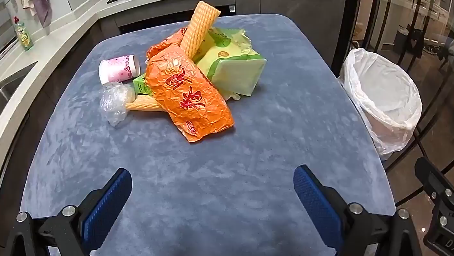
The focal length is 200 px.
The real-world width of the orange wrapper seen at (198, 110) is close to 3.1 inches.
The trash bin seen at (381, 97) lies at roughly 17.3 inches from the camera.
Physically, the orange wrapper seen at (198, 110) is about 5.7 inches in length.
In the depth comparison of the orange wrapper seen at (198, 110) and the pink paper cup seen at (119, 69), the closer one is the orange wrapper.
